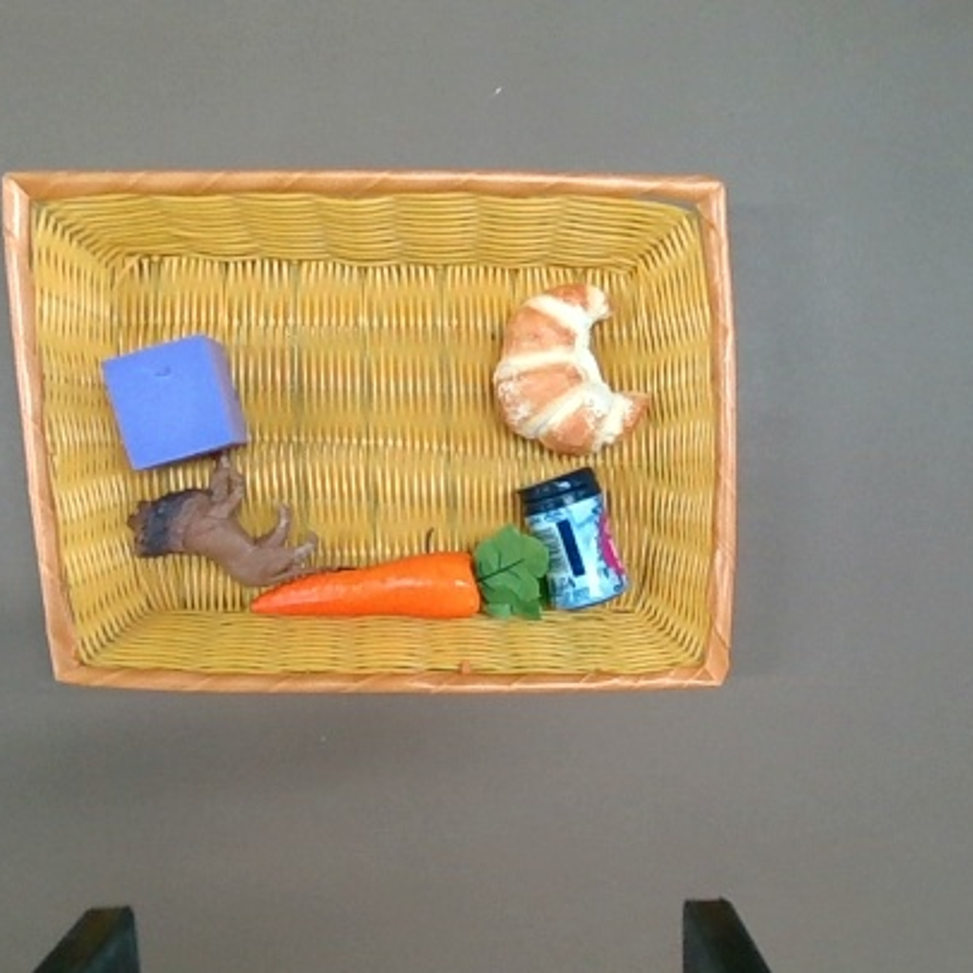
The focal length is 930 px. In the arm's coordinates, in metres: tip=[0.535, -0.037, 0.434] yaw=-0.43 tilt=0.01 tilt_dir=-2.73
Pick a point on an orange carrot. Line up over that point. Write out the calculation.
Orange carrot: at (430, 585)
Going straight down, the gripper lands at: (457, 595)
Error right in the image ≈ -0.017 m
Error up in the image ≈ 0.005 m
Image right, in the arm's axes = (cos(yaw), sin(yaw)) = (cos(-0.43), sin(-0.43)) = (0.909, -0.417)
Image up, in the arm's axes = (-sin(yaw), cos(yaw)) = (0.417, 0.909)
Move = error right × image right + error up × image up = -0.017 × (0.909, -0.417) + 0.005 × (0.417, 0.909) = (-0.013, 0.012) m
Goal = tip + move = (0.535, -0.037) + (-0.013, 0.012) = (0.522, -0.025) m
Length of the move = √((-0.013)² + 0.012²) = 0.018 m
Lined up before moving (within 0.02 m)? 0.018 < 0.02, so yes
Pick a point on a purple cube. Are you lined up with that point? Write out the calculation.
Purple cube: at (173, 396)
Going straight down, the gripper lands at: (457, 595)
Error right in the image ≈ -0.153 m
Error up in the image ≈ 0.117 m
Image right, in the arm's axes = (cos(yaw), sin(yaw)) = (cos(-0.43), sin(-0.43)) = (0.909, -0.417)
Image up, in the arm's axes = (-sin(yaw), cos(yaw)) = (0.417, 0.909)
Move = error right × image right + error up × image up = -0.153 × (0.909, -0.417) + 0.117 × (0.417, 0.909) = (-0.090, 0.170) m
Goal = tip + move = (0.535, -0.037) + (-0.090, 0.170) = (0.445, 0.133) m
Length of the move = √((-0.090)² + 0.170²) = 0.192 m
Lined up (within 0.02 m)? 0.192 ≥ 0.02, so no
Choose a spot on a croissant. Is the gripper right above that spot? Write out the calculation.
Croissant: at (557, 401)
Going straight down, the gripper lands at: (457, 595)
Error right in the image ≈ 0.058 m
Error up in the image ≈ 0.113 m
Image right, in the arm's axes = (cos(yaw), sin(yaw)) = (cos(-0.43), sin(-0.43)) = (0.909, -0.417)
Image up, in the arm's axes = (-sin(yaw), cos(yaw)) = (0.417, 0.909)
Move = error right × image right + error up × image up = 0.058 × (0.909, -0.417) + 0.113 × (0.417, 0.909) = (0.100, 0.079) m
Goal = tip + move = (0.535, -0.037) + (0.100, 0.079) = (0.635, 0.042) m
Length of the move = √(0.100² + 0.079²) = 0.127 m
Lined up (within 0.02 m)? 0.127 ≥ 0.02, so no
